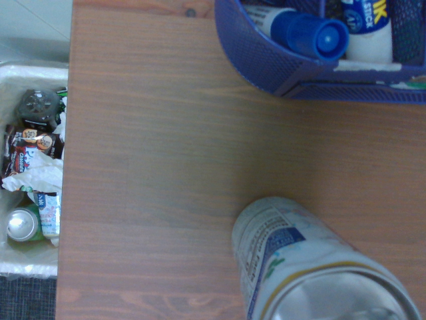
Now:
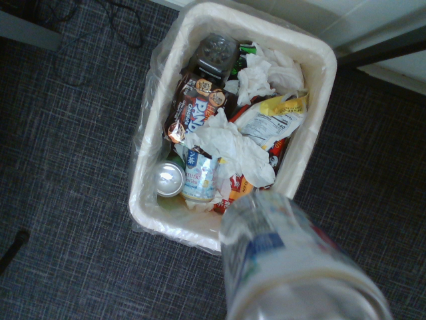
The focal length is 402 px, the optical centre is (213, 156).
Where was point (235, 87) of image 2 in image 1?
[61, 128]
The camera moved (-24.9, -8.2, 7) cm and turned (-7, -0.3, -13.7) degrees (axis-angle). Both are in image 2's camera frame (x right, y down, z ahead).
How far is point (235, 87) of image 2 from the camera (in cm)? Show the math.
Match in image 1: (61, 128)
Lens distortion: small
With the camera's turn undone = (61, 128) rotated by (7, 0.3, 13.7) degrees = (77, 43)
Parallax in x = 77 - 235 = -158 px
Pixels from centre = 77 - 213 = -136 px
Depth = (focal length * move right - pixels from centre * move ahead) / parallax = (402 * (-24.9) - (-136) * 7) / (-158) = (-10009.8 - (-952)) / (-158) = -9057.8 / (-158) = 57.3 cm
